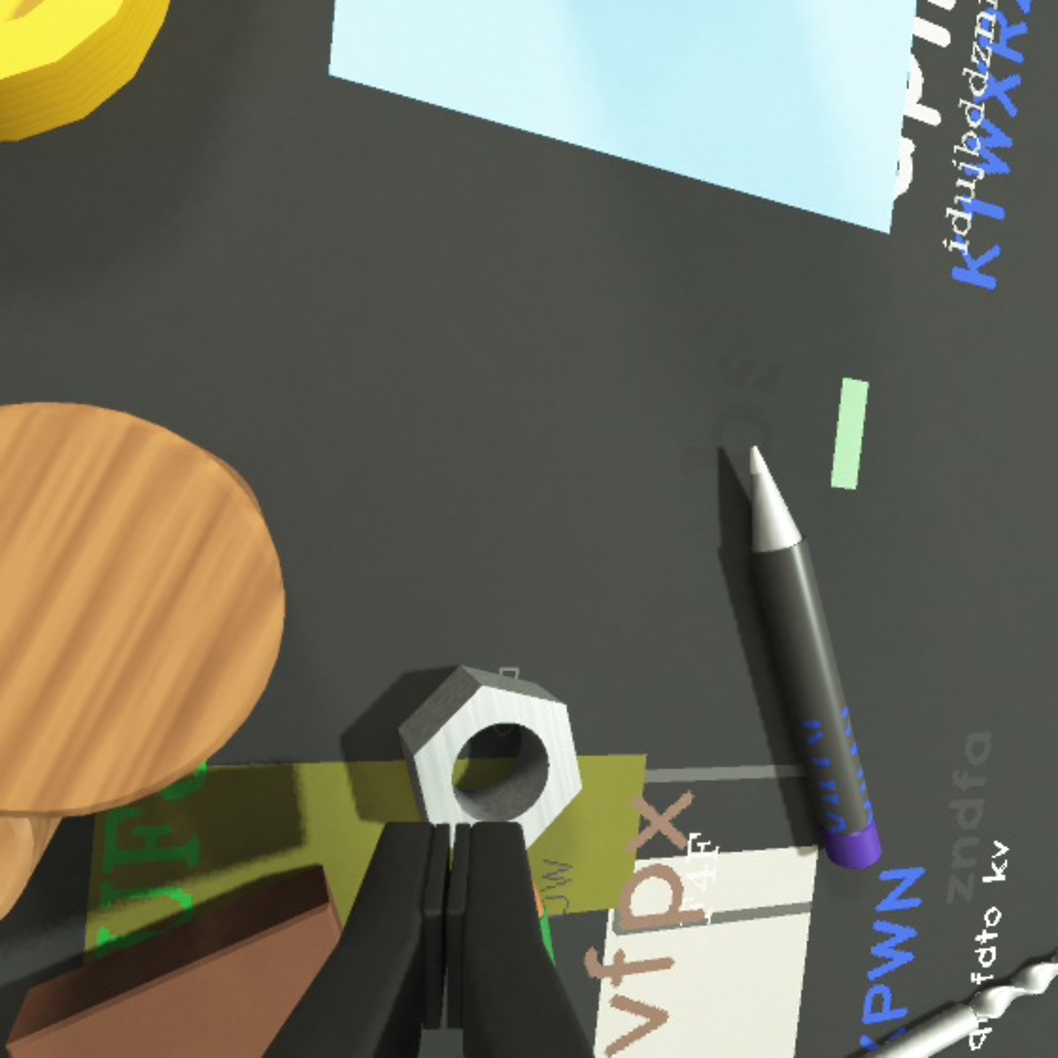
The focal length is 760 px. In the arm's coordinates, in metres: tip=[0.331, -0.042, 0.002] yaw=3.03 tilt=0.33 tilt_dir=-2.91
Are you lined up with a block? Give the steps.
Block: at (189, 983)
Spot straight below the gripper: (405, 779)
Error right in the picture ≈ -0.041 m
Error up in the picture ≈ -0.025 m
Picture right, in the arm's axes = (cos(yaw), sin(yaw)) = (cos(3.03), sin(3.03)) = (-0.994, 0.111)
Picture up, in the arm's axes = (-sin(yaw), cos(yaw)) = (-0.111, -0.994)
Move = error right · picture right + error up · picture up = -0.041 · (-0.994, 0.111) + (-0.025) · (-0.111, -0.994) = (0.044, 0.020) m
Target = tip + move = (0.331, -0.042) + (0.044, 0.020) = (0.375, -0.022) m
Distance to move = √(0.044² + 0.020²) = 0.048 m
Lined up (within 0.02 m)? 0.048 ≥ 0.02, so no
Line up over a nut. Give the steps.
Nut: at (524, 783)
Spot straight below the gripper: (405, 779)
Error right in the picture ≈ 0.024 m
Error up in the picture ≈ 0.000 m
Picture right, in the arm's axes = (cos(yaw), sin(yaw)) = (cos(3.03), sin(3.03)) = (-0.994, 0.111)
Picture up, in the arm's axes = (-sin(yaw), cos(yaw)) = (-0.111, -0.994)
Move = error right · picture right + error up · picture up = 0.024 · (-0.994, 0.111) + 0.000 · (-0.111, -0.994) = (-0.024, 0.003) m
Target = tip + move = (0.331, -0.042) + (-0.024, 0.003) = (0.307, -0.039) m
Distance to move = √((-0.024)² + 0.003²) = 0.024 m
Lined up before moving (within 0.02 m)? 0.024 ≥ 0.02, so no
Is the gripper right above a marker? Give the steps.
Marker: at (809, 675)
Spot straight below the gripper: (405, 779)
Error right in the picture ≈ 0.096 m
Error up in the picture ≈ 0.019 m
Picture right, in the arm's axes = (cos(yaw), sin(yaw)) = (cos(3.03), sin(3.03)) = (-0.994, 0.111)
Picture up, in the arm's axes = (-sin(yaw), cos(yaw)) = (-0.111, -0.994)
Move = error right · picture right + error up · picture up = 0.096 · (-0.994, 0.111) + 0.019 · (-0.111, -0.994) = (-0.098, -0.008) m
Target = tip + move = (0.331, -0.042) + (-0.098, -0.008) = (0.233, -0.050) m
Distance to move = √((-0.098)² + (-0.008)²) = 0.098 m
Lined up (within 0.02 m)? 0.098 ≥ 0.02, so no
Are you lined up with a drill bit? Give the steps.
Drill bit: at (966, 1015)
Spot straight below the gripper: (405, 779)
Error right in the picture ≈ 0.162 m
Error up in the picture ≈ -0.088 m
Picture right, in the arm's axes = (cos(yaw), sin(yaw)) = (cos(3.03), sin(3.03)) = (-0.994, 0.111)
Picture up, in the arm's axes = (-sin(yaw), cos(yaw)) = (-0.111, -0.994)
Move = error right · picture right + error up · picture up = 0.162 · (-0.994, 0.111) + (-0.088) · (-0.111, -0.994) = (-0.151, 0.105) m
Target = tip + move = (0.331, -0.042) + (-0.151, 0.105) = (0.180, 0.063) m
Distance to move = √((-0.151)² + 0.105²) = 0.184 m
Lined up (within 0.02 m)? 0.184 ≥ 0.02, so no
